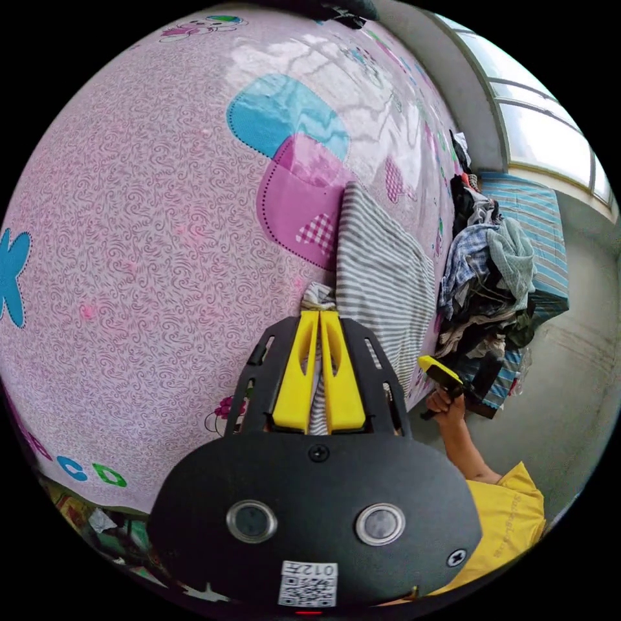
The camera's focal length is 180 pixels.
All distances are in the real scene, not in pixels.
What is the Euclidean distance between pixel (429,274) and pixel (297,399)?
about 16.9 inches
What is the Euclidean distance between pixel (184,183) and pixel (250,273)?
about 3.7 inches
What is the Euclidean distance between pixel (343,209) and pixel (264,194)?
about 3.6 inches
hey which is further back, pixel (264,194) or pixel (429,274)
pixel (429,274)
